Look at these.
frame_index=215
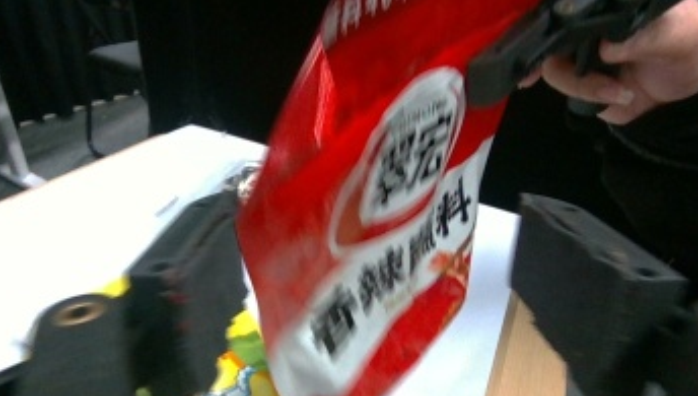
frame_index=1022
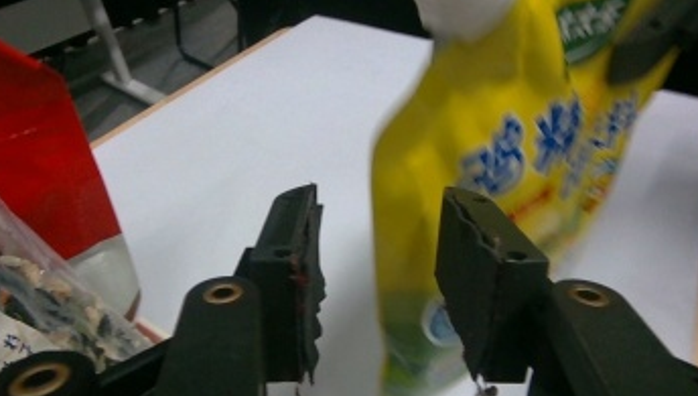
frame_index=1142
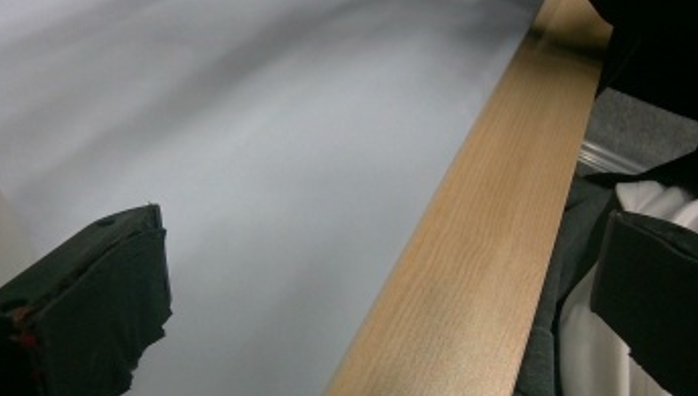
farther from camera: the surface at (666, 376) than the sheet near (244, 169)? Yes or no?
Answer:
no
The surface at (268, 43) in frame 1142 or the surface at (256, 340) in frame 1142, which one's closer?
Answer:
the surface at (256, 340) in frame 1142
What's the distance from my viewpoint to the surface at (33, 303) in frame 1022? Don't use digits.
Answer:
thirteen centimetres
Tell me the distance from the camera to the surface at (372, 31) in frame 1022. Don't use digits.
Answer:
sixty centimetres
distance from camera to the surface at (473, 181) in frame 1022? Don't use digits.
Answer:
fourteen centimetres
